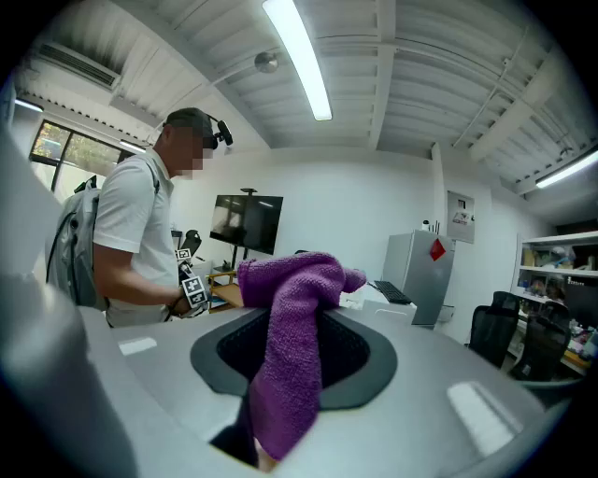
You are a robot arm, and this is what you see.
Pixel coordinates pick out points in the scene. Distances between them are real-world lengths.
Prompt: What's the spatial distance between pixel (215, 245) and pixel (363, 244)?
Response: Straight-line distance, pixel (215, 245) to pixel (363, 244): 2.31 m.

Prompt: What's the as-the-crow-flies distance from pixel (363, 243) to pixel (209, 189)?
Response: The segment joining pixel (363, 243) and pixel (209, 189) has a length of 2.84 m.

Prompt: Is it pixel (212, 261) or pixel (391, 217) that's closer to the camera?
Response: Of pixel (391, 217) and pixel (212, 261), the one nearer the lens is pixel (391, 217).

Prompt: For this image, determine the depth of pixel (363, 243).
Response: The depth of pixel (363, 243) is 1.57 m.

Prompt: distance from camera to pixel (363, 244)?
Response: The z-distance from the camera to pixel (363, 244) is 1.57 m.

Prompt: Tell me which of pixel (262, 255) and pixel (209, 189) is more distant from the lens.
Response: Of pixel (262, 255) and pixel (209, 189), the one sitting further away is pixel (209, 189).

Prompt: Tell me how far into the scene pixel (215, 245) sits, measured from the camera.
Response: Pixel (215, 245) sits 2.23 m from the camera.

